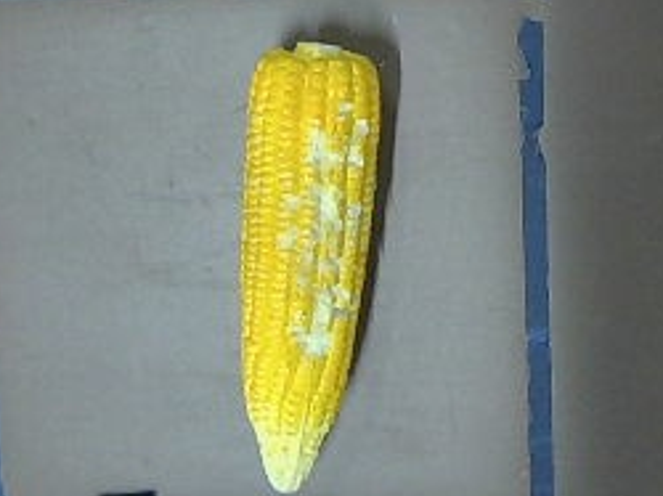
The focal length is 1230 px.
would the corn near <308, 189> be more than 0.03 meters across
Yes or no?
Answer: Yes
